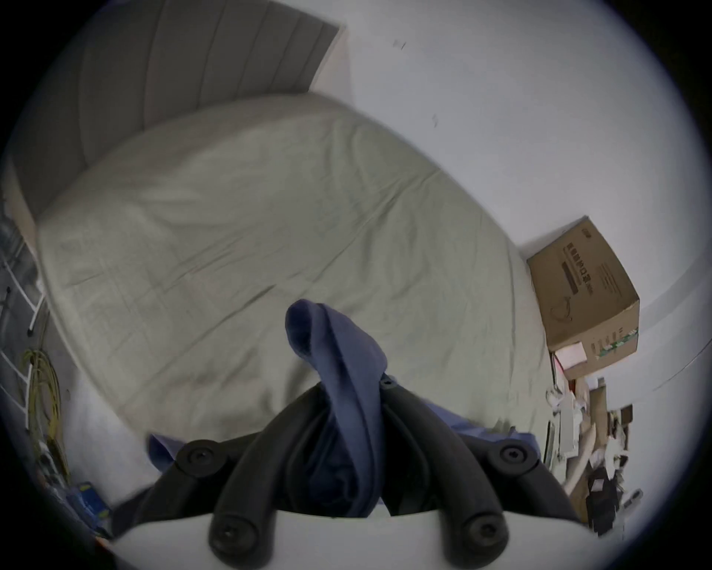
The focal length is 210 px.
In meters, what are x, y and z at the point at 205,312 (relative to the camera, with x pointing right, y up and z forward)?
(-0.178, -0.032, 0.208)

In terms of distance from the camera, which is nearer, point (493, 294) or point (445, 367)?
point (445, 367)

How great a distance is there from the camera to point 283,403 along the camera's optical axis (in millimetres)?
203

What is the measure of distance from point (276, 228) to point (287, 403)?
0.250 metres

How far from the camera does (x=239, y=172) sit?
12.91 inches

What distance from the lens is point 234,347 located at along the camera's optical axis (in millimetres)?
208

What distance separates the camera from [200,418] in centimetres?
15.1

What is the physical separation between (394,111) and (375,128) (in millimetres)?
129

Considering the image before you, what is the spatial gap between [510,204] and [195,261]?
1.251 metres

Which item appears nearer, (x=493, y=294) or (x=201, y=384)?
(x=201, y=384)

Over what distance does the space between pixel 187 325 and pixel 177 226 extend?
0.155 m

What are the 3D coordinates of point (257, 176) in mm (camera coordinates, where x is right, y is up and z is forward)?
(-190, 211, 344)

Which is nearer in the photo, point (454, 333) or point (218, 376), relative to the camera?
point (218, 376)

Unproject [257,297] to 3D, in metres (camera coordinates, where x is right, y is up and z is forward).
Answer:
(-0.125, -0.014, 0.249)

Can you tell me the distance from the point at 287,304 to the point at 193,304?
12.3cm

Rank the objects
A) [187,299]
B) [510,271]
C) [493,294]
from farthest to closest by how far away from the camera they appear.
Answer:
[510,271], [493,294], [187,299]

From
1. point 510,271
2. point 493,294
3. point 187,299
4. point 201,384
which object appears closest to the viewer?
point 201,384

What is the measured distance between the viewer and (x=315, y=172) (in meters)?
0.425

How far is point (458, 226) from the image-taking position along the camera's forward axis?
0.654 metres

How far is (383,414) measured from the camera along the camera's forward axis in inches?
3.05

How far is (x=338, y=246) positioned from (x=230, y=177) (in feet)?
0.810

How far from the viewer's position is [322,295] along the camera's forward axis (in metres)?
0.292

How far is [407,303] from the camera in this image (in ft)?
1.177
